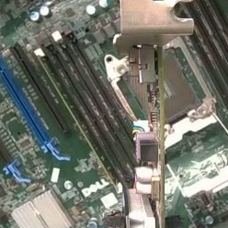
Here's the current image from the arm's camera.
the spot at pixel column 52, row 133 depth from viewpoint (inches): 13.3
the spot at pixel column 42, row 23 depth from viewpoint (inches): 12.8
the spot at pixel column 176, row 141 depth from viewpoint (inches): 12.9
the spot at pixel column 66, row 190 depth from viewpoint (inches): 13.6
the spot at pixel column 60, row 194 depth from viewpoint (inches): 13.6
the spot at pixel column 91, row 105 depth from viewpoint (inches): 13.1
